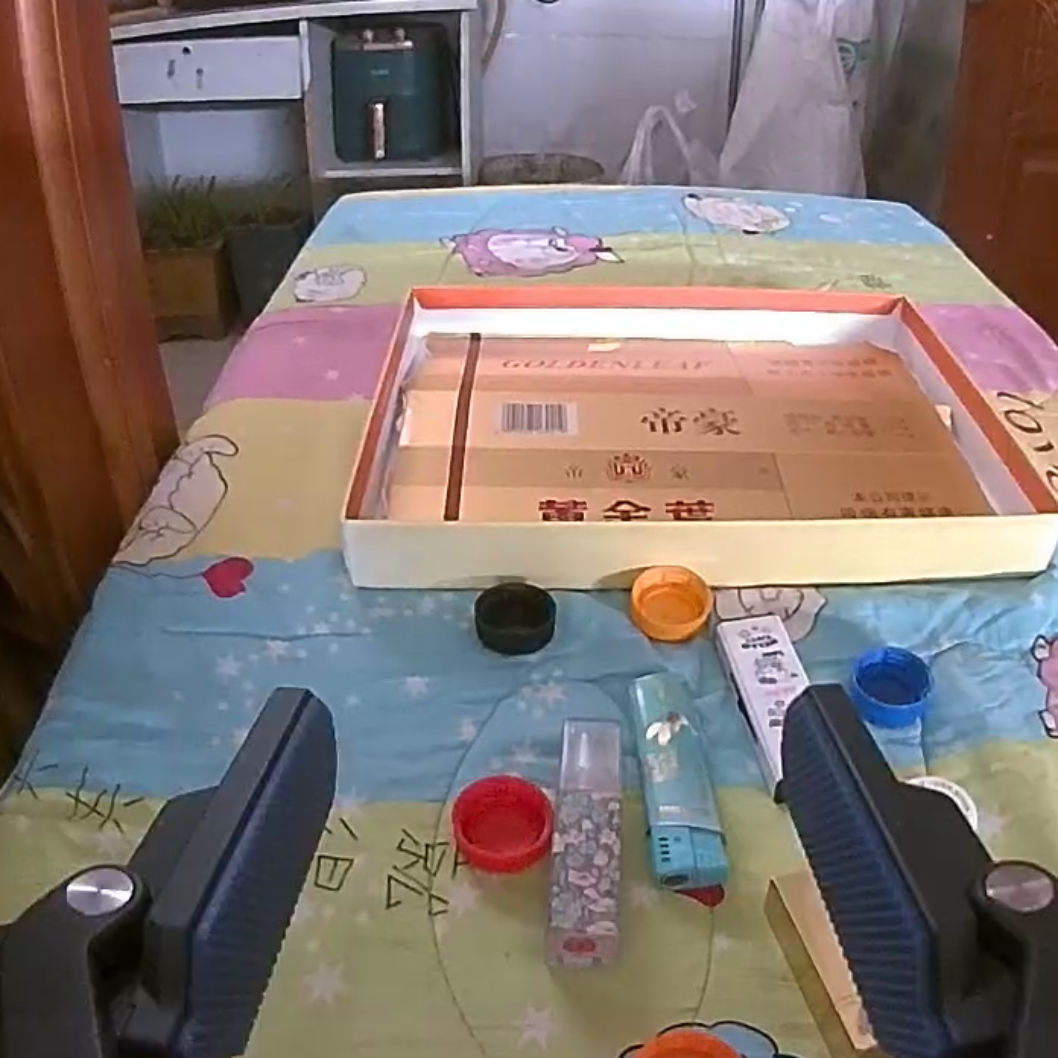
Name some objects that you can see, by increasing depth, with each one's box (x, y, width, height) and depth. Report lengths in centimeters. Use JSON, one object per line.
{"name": "red bottle cap", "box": [451, 775, 102, 99], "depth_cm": 27.1}
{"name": "blue bottle cap", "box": [847, 646, 86, 84], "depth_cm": 31.8}
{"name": "black bottle cap", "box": [474, 581, 82, 76], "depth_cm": 34.4}
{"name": "orange bottle cap", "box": [629, 565, 84, 78], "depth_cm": 35.8}
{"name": "shallow cardboard box", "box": [386, 336, 607, 187], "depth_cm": 45.8}
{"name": "white plastic bag", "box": [620, 93, 99, 92], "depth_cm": 150.9}

